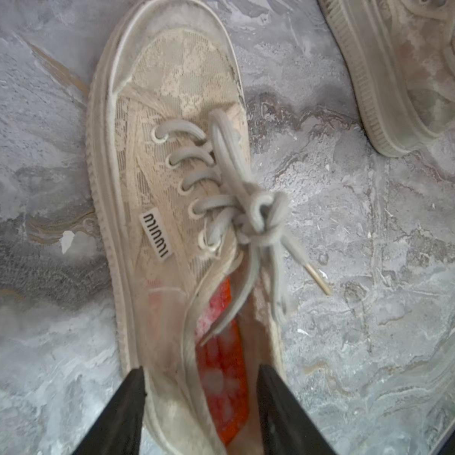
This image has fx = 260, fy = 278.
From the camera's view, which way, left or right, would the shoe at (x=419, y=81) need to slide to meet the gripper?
left
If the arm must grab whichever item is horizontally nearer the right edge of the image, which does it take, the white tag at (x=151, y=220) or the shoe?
the shoe
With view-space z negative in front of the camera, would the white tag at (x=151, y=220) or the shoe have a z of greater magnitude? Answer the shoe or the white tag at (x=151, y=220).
the shoe
